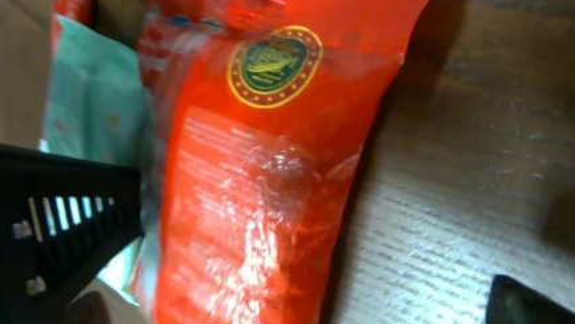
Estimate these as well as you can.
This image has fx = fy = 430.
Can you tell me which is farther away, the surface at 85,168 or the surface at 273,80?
surface at 85,168
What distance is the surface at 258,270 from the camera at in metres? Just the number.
0.130
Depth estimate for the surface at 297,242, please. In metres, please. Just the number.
0.124
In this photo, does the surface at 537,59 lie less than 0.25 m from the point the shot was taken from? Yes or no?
Yes
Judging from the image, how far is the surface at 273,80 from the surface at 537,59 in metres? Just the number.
0.067
